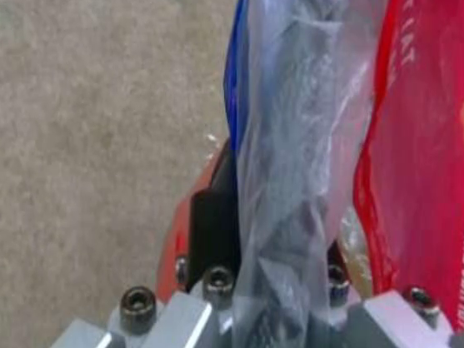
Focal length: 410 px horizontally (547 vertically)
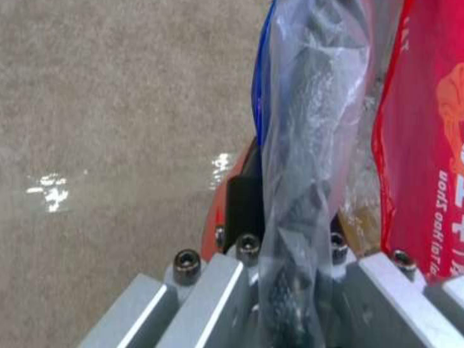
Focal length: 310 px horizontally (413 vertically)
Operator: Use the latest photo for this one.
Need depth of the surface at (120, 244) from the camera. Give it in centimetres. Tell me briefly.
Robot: Close to 39.7 cm.
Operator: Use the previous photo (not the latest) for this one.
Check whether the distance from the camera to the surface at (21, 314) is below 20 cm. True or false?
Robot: False
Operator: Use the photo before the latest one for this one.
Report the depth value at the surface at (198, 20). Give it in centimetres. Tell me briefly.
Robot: The camera is 59.1 cm from the surface at (198, 20).
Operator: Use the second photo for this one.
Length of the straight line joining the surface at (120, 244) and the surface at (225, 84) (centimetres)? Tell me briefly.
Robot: About 25.2 cm.
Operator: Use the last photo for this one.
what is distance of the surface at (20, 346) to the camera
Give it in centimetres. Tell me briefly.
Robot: Maybe 34.3 cm.
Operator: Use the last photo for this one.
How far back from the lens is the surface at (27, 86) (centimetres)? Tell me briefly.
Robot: The depth is 44.8 cm.
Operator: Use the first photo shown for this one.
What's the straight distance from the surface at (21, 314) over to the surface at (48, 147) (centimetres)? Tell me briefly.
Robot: About 14.5 cm, straight-line.
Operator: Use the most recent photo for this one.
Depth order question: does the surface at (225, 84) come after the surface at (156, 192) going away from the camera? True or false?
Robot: True
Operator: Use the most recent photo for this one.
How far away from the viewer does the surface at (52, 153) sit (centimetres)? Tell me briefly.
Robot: That's 42.0 cm.
